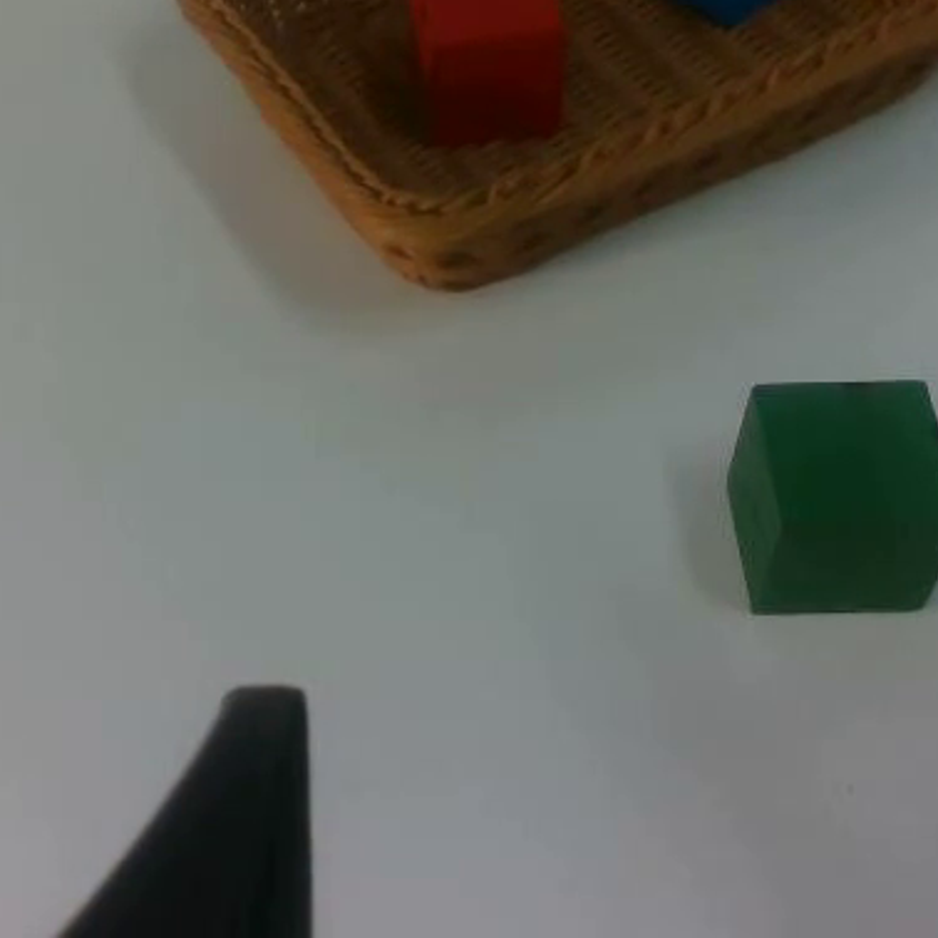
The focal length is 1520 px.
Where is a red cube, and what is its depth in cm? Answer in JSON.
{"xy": [485, 8], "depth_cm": 54.1}
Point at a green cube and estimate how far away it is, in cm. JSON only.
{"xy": [849, 517], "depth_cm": 41.5}
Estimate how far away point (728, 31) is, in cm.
60.6
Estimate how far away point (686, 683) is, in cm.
43.7
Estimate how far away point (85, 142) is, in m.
0.60
